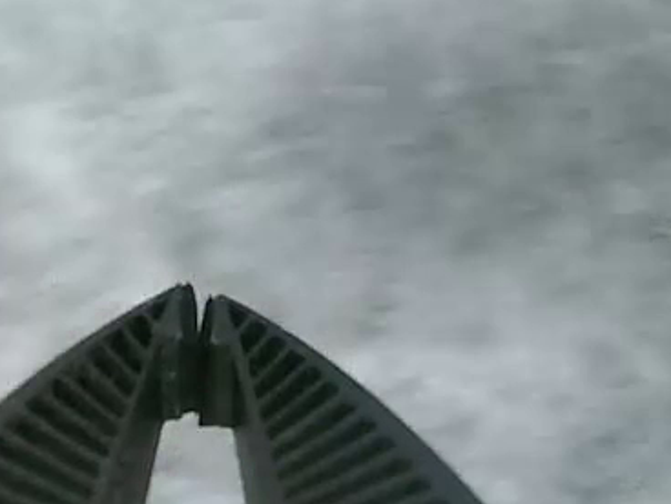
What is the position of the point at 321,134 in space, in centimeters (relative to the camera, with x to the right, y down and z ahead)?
(-0.2, -2.1, 14.9)

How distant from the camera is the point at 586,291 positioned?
0.159 metres

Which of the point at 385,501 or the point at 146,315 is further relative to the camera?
the point at 146,315

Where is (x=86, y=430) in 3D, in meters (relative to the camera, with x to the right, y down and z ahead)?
(-0.029, 0.021, 0.096)

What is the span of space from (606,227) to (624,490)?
50 millimetres

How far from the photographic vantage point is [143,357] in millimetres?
111

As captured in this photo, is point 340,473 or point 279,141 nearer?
point 340,473

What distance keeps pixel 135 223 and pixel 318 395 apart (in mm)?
61

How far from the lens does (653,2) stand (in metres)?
0.147

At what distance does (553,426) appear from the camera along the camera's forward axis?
6.49 inches

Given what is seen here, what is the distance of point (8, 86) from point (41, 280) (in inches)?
1.46

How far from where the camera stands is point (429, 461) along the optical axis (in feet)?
0.314

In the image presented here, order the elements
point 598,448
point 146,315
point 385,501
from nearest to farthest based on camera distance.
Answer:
point 385,501 < point 146,315 < point 598,448

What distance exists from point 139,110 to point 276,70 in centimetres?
2.6

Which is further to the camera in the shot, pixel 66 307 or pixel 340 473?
pixel 66 307

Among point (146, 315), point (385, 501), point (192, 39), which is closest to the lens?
point (385, 501)

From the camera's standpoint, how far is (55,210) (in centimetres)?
15.0

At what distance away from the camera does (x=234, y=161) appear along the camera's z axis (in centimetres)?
15.0

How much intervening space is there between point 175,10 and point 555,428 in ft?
0.342

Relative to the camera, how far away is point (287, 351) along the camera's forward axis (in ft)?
0.370

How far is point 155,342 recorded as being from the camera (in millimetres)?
113

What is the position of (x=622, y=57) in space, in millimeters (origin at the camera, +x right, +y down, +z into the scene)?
(49, -34, 149)

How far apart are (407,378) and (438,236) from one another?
2.8 cm
